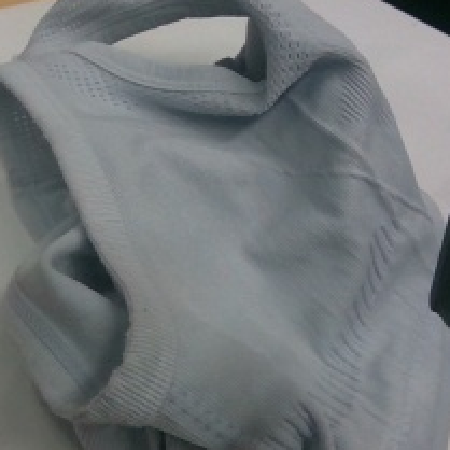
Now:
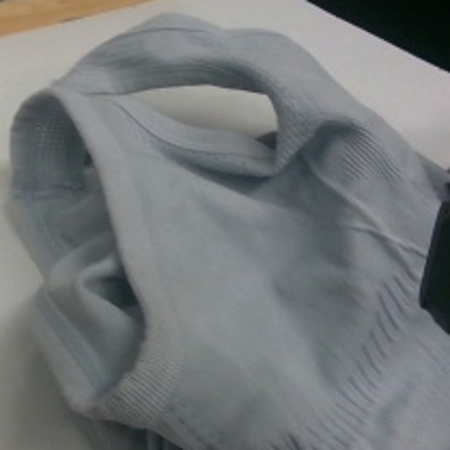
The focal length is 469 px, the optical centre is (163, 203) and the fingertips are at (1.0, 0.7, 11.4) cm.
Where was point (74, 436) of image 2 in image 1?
[55, 436]
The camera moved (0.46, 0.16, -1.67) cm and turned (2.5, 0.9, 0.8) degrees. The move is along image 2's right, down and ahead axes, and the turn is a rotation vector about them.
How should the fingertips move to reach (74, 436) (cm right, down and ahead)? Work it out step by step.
Same point in image 1: (55, 436)
Lens distortion: small
With the camera's turn undone = (55, 436) rotated by (-2.5, -0.9, -0.8) degrees = (48, 465)
Shift in y = 465 - 436 = 29 px
Pixels from centre = 465 - 203 = 262 px
Depth = (focal length × move down - pixels from centre × move ahead) / shift = (469 × 0.16 - 262 × (-1.67)) / 29 = (75.04 - (-437.54)) / 29 = 512.58 / 29 = 17.7 cm
Right of the camera = (x - centre x) × depth / focal length = (74 - 163) × 17.7 / 469 = -3.4 cm
Down from the camera = (y - centre y) × depth / focal length = (436 - 203) × 17.7 / 469 = 8.8 cm
From the fingertips = (right, down, depth) - fingertips = (-3.4, 8.8, 17.7) - (1.0, 0.7, 11.4) = (-4.4, 8.1, 6.3) cm
Between the fingers? no
